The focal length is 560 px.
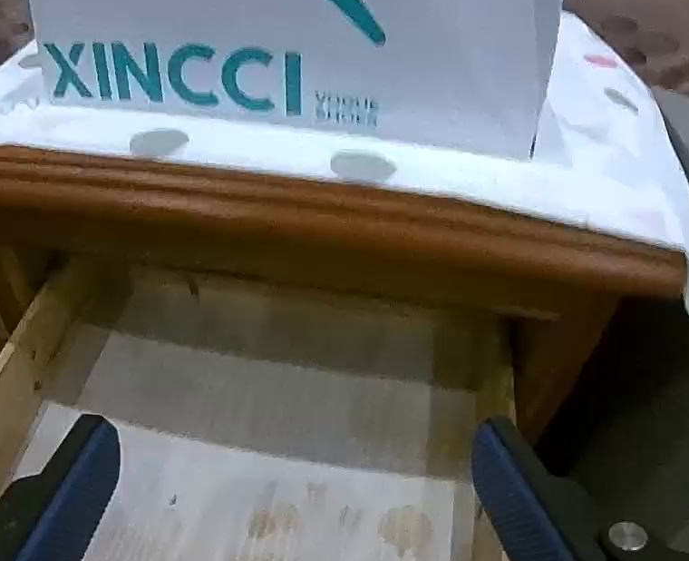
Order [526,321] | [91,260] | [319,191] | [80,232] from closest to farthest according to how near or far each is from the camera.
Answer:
1. [319,191]
2. [80,232]
3. [526,321]
4. [91,260]

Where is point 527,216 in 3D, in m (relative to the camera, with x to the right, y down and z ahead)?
(0.085, -0.029, 0.247)

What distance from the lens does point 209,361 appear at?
444mm

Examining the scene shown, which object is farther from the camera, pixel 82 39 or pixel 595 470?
pixel 595 470

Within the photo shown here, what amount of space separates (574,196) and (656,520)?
10.12 inches

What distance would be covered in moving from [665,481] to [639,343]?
135 mm

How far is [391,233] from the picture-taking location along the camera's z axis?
25.0 cm

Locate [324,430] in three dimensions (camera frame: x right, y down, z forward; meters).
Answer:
(-0.014, 0.112, 0.407)

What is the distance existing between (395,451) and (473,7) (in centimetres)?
30.3

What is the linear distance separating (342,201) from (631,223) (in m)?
0.142

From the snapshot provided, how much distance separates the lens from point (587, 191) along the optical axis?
0.262m

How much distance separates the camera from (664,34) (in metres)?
0.499

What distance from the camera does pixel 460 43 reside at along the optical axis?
242mm

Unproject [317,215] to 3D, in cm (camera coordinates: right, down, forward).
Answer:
(-1.2, -2.9, 25.2)

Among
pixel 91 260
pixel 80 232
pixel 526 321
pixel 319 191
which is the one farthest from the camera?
pixel 91 260

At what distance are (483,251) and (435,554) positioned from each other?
0.217 metres

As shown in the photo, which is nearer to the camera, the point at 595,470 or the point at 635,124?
the point at 635,124

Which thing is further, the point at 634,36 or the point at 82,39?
the point at 634,36

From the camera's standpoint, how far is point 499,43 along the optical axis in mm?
240

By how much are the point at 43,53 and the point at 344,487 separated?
350 mm

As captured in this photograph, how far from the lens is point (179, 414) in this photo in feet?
1.333

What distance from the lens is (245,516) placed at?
1.160 feet

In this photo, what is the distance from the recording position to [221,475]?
1.229 feet
